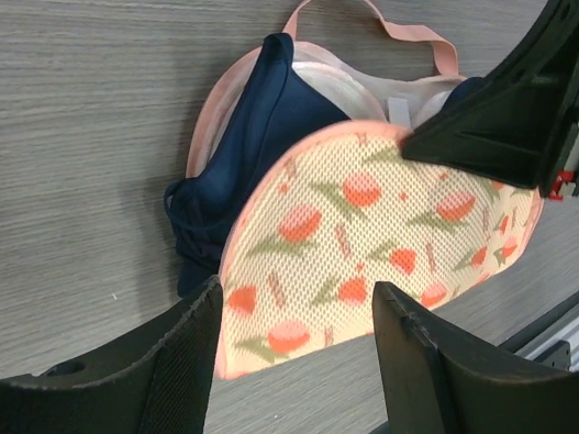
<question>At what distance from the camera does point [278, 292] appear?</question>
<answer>Roughly 24.7cm.</answer>
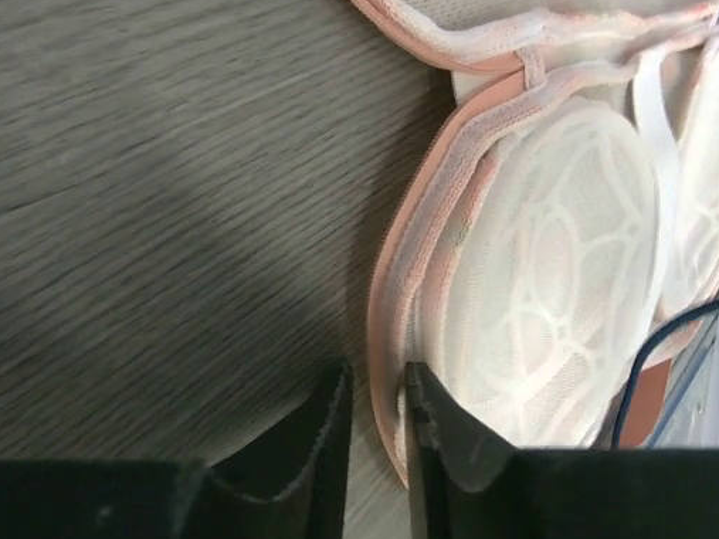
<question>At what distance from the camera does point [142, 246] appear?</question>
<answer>Roughly 10.6cm.</answer>
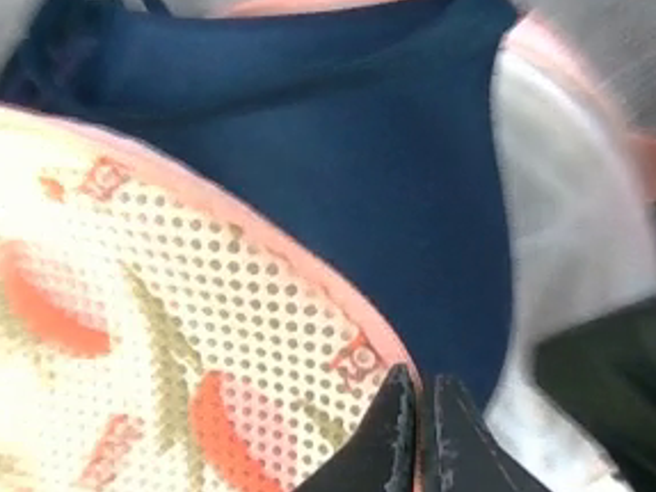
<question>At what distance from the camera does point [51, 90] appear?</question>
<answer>Roughly 23.3cm.</answer>
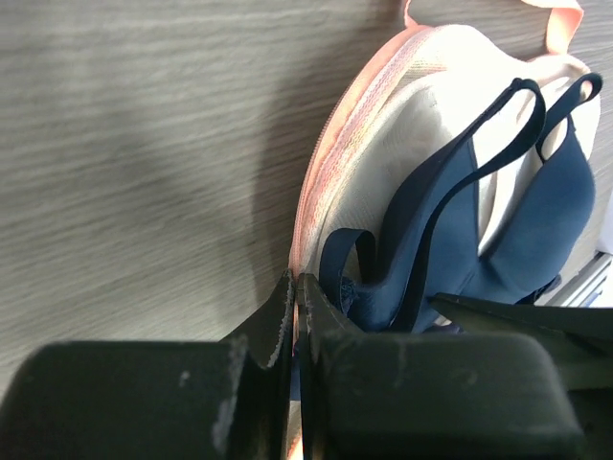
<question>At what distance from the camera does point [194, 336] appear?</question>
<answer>Roughly 15.9cm.</answer>
